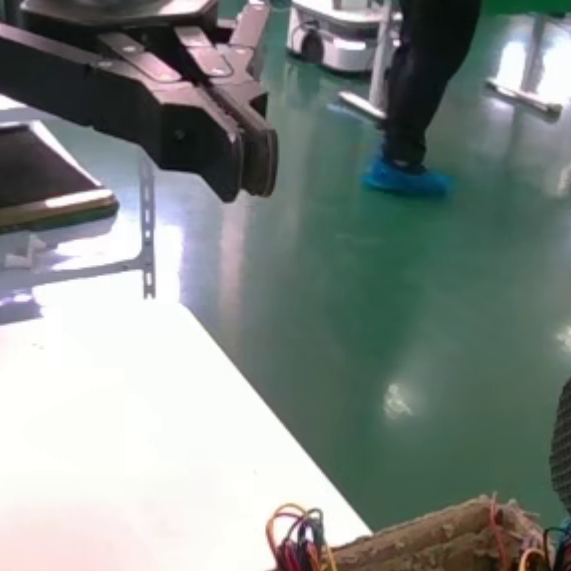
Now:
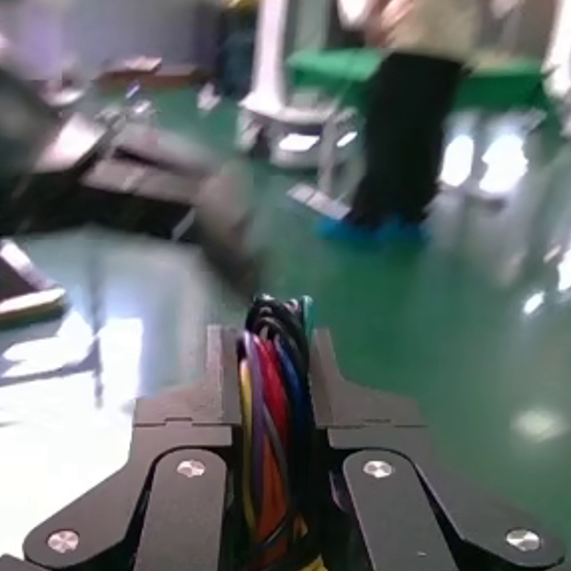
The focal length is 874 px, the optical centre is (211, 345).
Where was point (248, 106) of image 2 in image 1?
[301, 4]
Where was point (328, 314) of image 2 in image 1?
[370, 221]
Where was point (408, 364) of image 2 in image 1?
[454, 272]
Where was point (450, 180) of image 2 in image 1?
[504, 85]
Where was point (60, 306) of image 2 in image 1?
[113, 204]
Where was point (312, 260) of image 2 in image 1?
[357, 165]
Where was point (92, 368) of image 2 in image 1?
[143, 266]
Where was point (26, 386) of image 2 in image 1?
[77, 281]
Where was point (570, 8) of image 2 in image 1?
out of view
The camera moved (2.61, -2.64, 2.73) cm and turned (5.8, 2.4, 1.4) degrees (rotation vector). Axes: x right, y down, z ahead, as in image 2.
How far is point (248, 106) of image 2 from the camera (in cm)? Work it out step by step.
Same point in image 1: (301, 4)
Lens distortion: small
With the camera's turn undone = (301, 4) rotated by (-5.8, -2.4, -1.4) degrees = (255, 102)
Shift in x = 255 - 248 = 7 px, too small to triangulate
Depth ≈ 409.3 cm
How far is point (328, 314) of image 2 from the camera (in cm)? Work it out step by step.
Same point in image 1: (370, 221)
Lens distortion: small
With the camera's turn undone = (370, 221) rotated by (-5.8, -2.4, -1.4) degrees = (329, 307)
Shift in y = 307 - 314 = -7 px, too small to triangulate
Depth ≈ 290.1 cm
